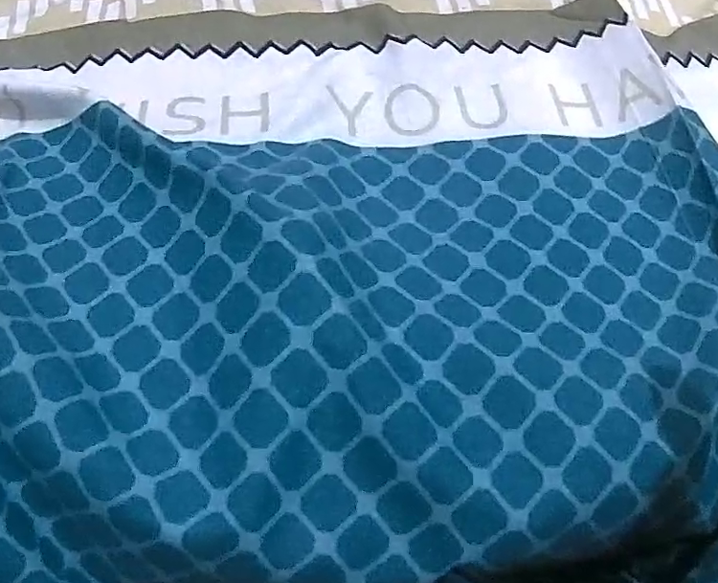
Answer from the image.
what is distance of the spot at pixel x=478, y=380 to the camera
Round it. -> Depth: 14cm.
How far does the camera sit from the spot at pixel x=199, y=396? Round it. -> Roughly 14cm.
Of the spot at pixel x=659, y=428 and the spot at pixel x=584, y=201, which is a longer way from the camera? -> The spot at pixel x=584, y=201 lies farther out.
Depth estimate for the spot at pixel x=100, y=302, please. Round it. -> I'd say 15cm.
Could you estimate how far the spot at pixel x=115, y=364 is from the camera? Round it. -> Somewhere near 14cm.
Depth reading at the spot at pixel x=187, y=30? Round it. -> The depth is 21cm.
